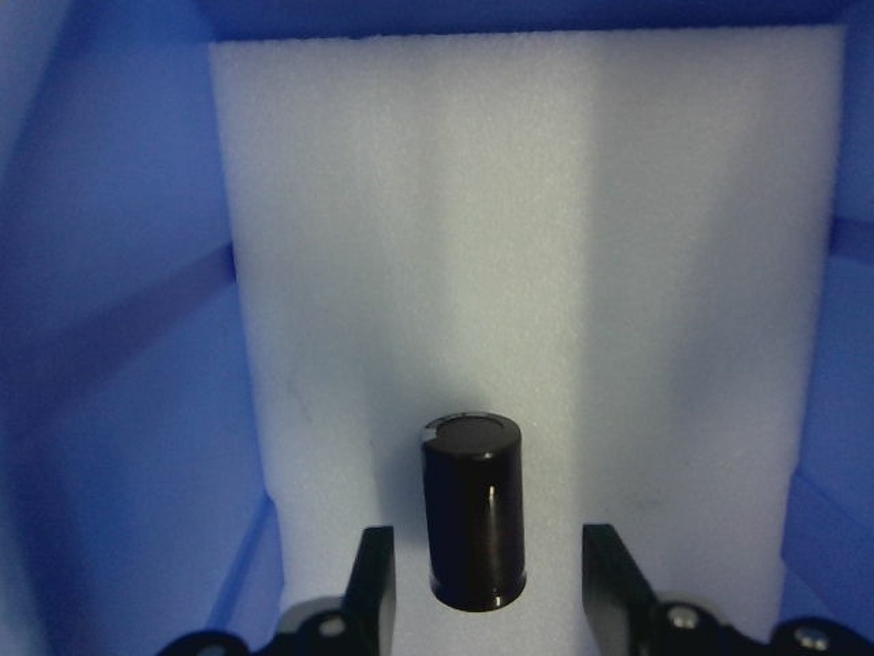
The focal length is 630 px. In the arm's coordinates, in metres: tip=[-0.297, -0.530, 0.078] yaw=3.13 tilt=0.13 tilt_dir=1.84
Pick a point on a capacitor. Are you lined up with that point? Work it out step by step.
Capacitor: at (471, 450)
Going straight down, the gripper lands at: (477, 506)
Error right in the picture ≈ -0.002 m
Error up in the picture ≈ 0.017 m
Picture right, in the arm's axes = (cos(yaw), sin(yaw)) = (cos(3.13), sin(3.13)) = (-1.000, 0.012)
Picture up, in the arm's axes = (-sin(yaw), cos(yaw)) = (-0.012, -1.000)
Move = error right × picture right + error up × picture up = -0.002 × (-1.000, 0.012) + 0.017 × (-0.012, -1.000) = (0.002, -0.017) m
Target = tip + move = (-0.297, -0.530) + (0.002, -0.017) = (-0.295, -0.547) m
Distance to move = √(0.002² + (-0.017)²) = 0.017 m
Lined up (within 0.02 m)? 0.017 < 0.02, so yes
